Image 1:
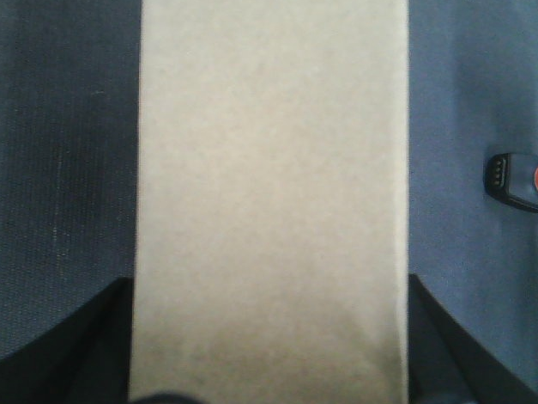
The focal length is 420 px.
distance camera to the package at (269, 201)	85 millimetres.
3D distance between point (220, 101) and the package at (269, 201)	23 millimetres.
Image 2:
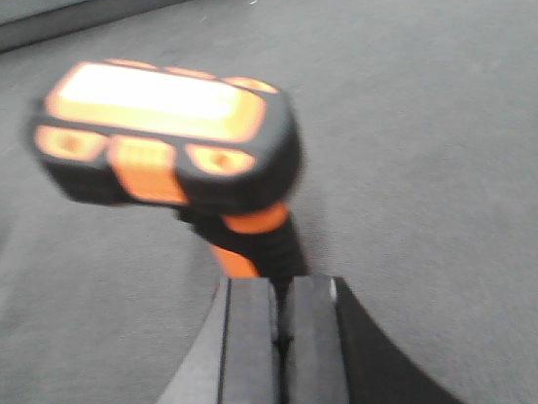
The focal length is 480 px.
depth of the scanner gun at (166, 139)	181 millimetres.
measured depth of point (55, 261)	411 millimetres.
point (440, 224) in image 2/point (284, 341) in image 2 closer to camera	Point (284, 341) in image 2.
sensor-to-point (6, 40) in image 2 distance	789 millimetres.
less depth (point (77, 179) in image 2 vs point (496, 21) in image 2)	Point (77, 179) in image 2.
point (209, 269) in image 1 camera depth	84 millimetres.
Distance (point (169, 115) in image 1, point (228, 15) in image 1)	24 millimetres.
